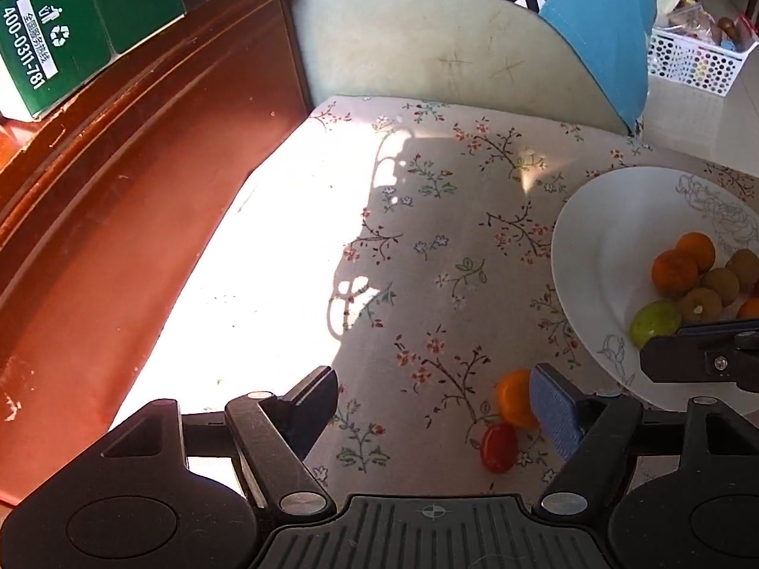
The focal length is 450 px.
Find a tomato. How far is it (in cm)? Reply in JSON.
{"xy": [498, 445], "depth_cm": 21.6}
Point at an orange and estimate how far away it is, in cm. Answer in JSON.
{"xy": [697, 245], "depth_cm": 26.4}
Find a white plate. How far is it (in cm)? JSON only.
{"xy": [628, 216], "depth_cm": 30.9}
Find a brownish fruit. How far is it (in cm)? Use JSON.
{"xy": [721, 280], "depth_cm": 25.1}
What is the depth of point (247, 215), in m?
0.334
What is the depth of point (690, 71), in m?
1.029
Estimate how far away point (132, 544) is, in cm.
4.3
